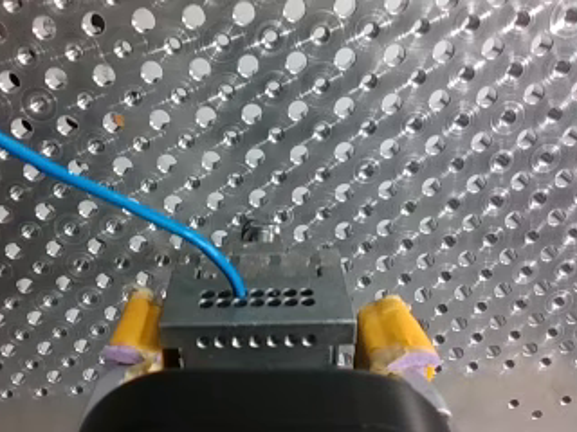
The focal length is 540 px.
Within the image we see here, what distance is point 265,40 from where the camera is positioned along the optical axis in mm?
223

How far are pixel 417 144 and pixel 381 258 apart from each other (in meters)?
0.060

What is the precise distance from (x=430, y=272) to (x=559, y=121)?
9.0cm

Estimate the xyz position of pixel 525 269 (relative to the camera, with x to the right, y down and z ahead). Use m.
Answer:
(0.118, 0.027, 0.279)

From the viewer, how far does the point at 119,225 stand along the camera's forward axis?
256mm

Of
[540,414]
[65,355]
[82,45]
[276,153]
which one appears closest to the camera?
[82,45]

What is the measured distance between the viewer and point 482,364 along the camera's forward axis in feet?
1.001

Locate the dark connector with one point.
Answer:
(258, 312)

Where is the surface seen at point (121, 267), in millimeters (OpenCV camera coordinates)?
(-83, 26, 266)

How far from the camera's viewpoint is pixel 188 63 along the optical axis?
0.225 metres

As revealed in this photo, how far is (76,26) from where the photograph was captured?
216mm

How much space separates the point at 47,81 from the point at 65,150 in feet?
0.098

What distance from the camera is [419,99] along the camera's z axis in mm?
238

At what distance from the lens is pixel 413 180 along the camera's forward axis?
254mm

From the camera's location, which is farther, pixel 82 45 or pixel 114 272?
pixel 114 272

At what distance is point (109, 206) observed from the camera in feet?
0.823

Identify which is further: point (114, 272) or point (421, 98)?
point (114, 272)
